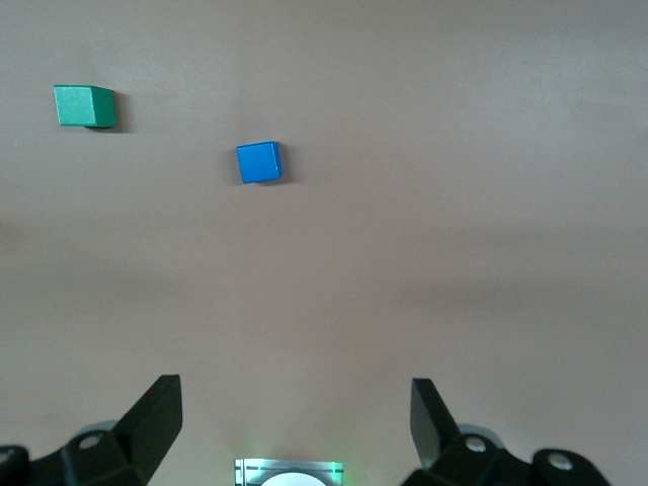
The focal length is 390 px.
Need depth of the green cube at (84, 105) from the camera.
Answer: 0.493 m
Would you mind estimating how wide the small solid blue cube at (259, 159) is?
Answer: 0.054 m
